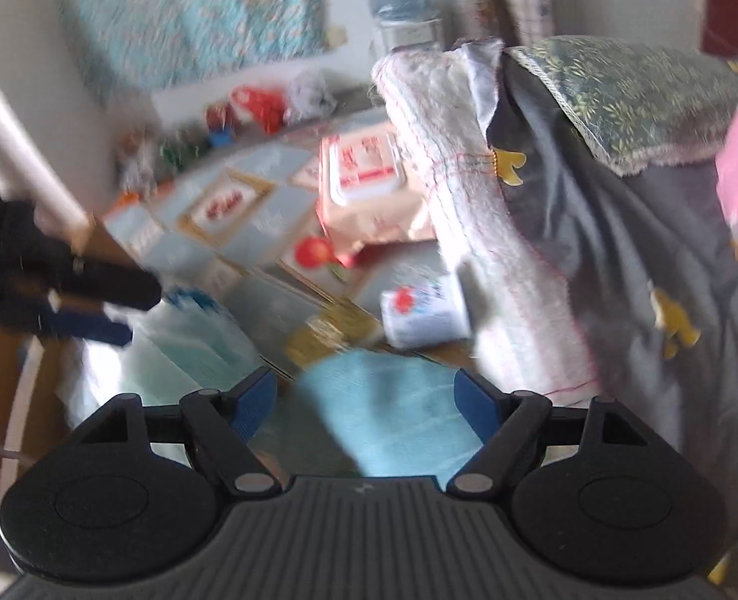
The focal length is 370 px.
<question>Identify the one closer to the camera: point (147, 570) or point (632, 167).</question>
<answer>Point (147, 570).</answer>
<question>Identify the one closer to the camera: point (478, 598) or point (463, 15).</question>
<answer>Point (478, 598).</answer>
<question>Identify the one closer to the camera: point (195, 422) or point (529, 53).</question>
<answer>Point (195, 422).</answer>
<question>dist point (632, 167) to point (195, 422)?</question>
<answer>0.454 m.</answer>
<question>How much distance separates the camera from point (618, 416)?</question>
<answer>0.074 m.</answer>
